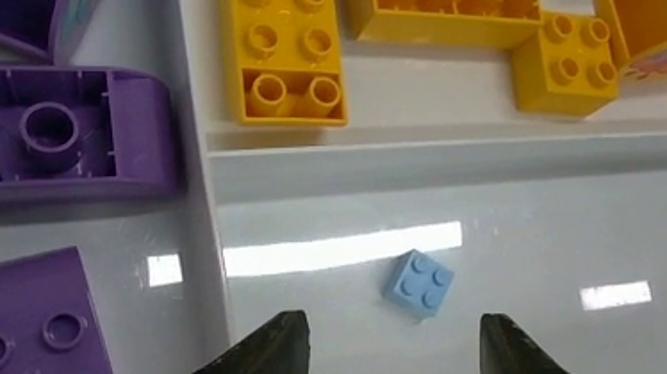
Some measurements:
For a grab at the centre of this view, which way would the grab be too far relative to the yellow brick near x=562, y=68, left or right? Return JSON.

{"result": "left"}

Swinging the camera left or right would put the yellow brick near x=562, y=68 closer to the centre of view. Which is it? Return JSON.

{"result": "right"}

